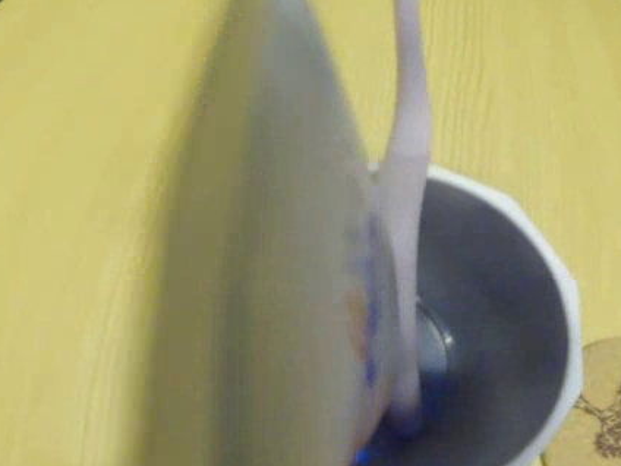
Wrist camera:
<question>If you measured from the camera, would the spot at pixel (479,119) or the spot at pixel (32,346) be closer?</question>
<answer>the spot at pixel (32,346)</answer>
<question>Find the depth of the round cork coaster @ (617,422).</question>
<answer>about 17.7 cm</answer>
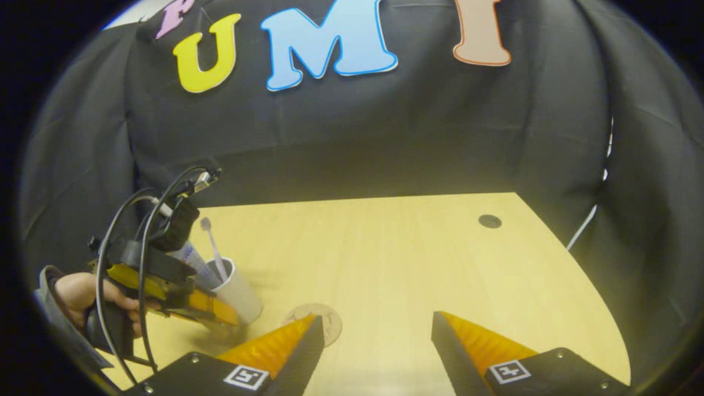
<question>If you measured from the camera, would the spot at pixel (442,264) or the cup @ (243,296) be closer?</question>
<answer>the cup @ (243,296)</answer>
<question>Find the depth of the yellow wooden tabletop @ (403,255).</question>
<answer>about 40.5 cm</answer>
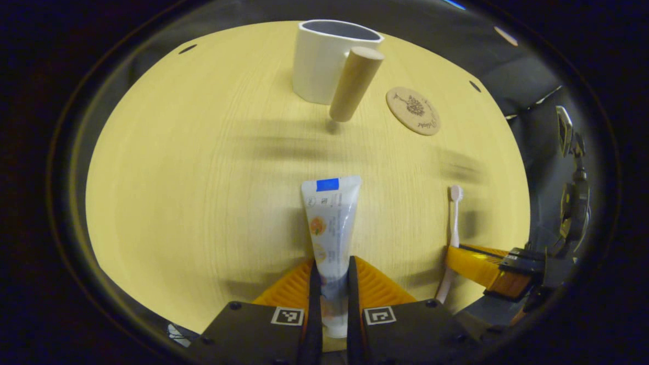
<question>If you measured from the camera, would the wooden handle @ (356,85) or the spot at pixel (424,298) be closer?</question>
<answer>the wooden handle @ (356,85)</answer>
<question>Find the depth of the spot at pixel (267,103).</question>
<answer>about 17.4 cm</answer>
